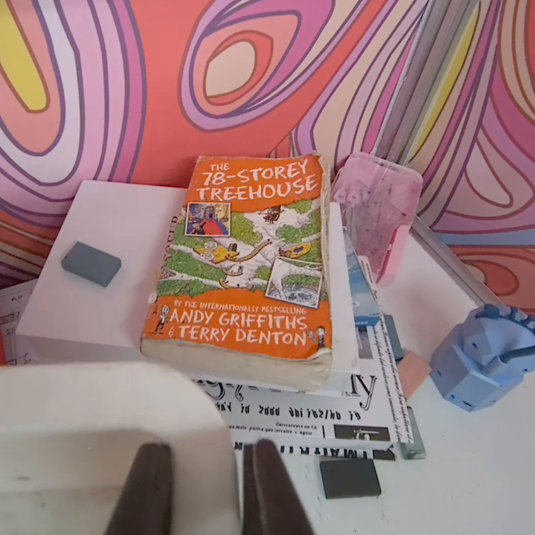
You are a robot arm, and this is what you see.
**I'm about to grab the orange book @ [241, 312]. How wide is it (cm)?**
12.8cm

